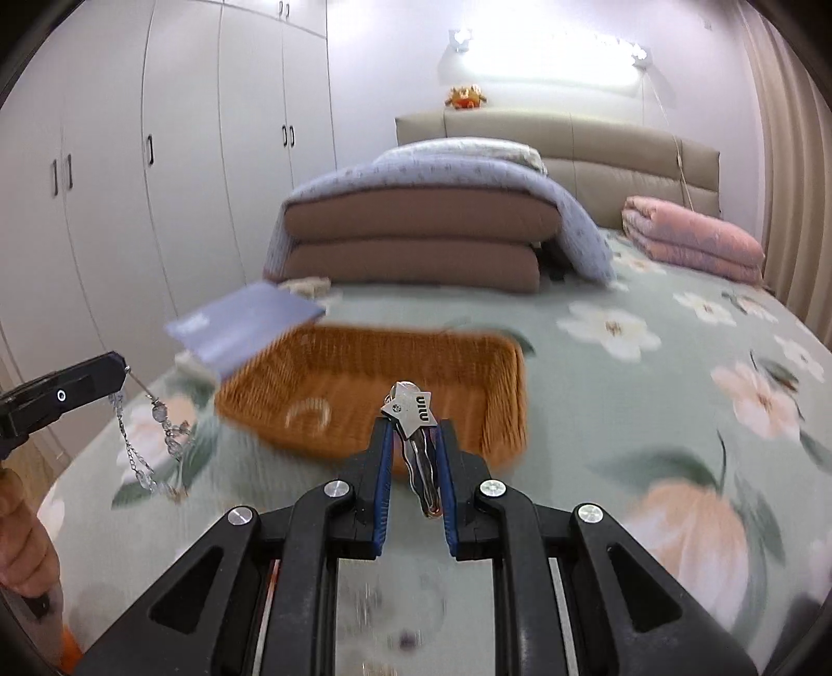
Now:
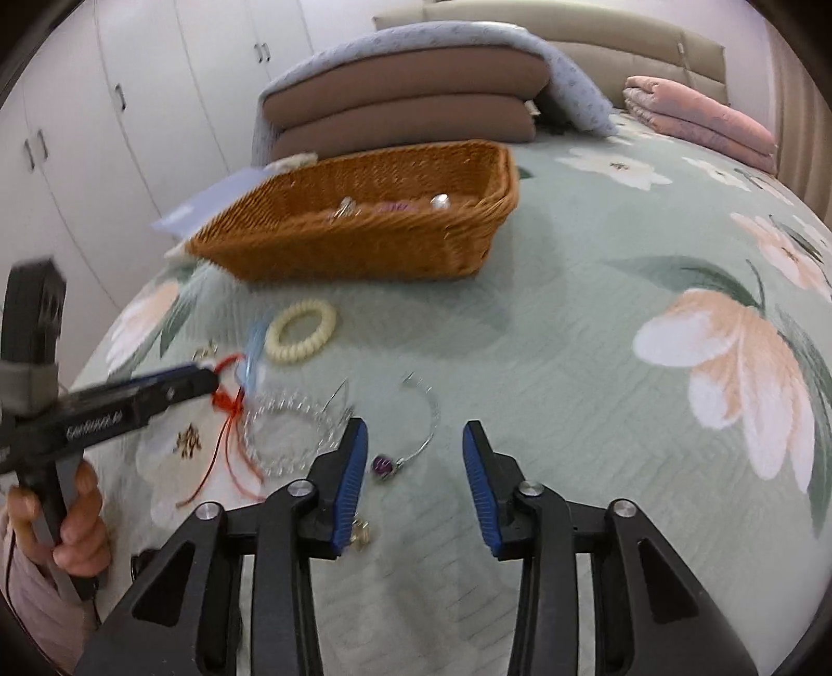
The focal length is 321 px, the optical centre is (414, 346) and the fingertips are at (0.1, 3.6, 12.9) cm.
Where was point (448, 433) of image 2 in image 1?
[453, 621]
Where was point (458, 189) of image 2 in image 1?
[468, 379]
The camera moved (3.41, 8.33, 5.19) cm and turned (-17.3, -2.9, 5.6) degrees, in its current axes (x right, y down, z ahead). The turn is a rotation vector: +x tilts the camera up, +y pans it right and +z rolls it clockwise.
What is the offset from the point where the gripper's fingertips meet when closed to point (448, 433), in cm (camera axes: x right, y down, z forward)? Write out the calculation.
Match in image 1: (453, 621)
Lens distortion: too large to triangulate
Depth by eye: about 14.7 cm
Right of the camera = (x - centre x) * depth / focal length = (448 - 414) * 14.7 / 321 = 1.6 cm
Down from the camera = (y - centre y) * depth / focal length = (433 - 346) * 14.7 / 321 = 4.0 cm
Offset = (right, down, depth) - fingertips = (1.6, 4.0, 14.7) - (0.1, 3.6, 12.9) = (1.5, 0.4, 1.8) cm
Between the fingers? no
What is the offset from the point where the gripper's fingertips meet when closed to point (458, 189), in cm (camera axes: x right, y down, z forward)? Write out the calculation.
Match in image 1: (468, 379)
Lens distortion: too large to triangulate
Depth by eye: about 30.0 cm
Right of the camera: about 4.5 cm
Down from the camera: about -16.3 cm
Offset = (right, down, depth) - fingertips = (4.5, -16.3, 30.0) - (0.1, 3.6, 12.9) = (4.4, -19.9, 17.1) cm
Between the fingers? no
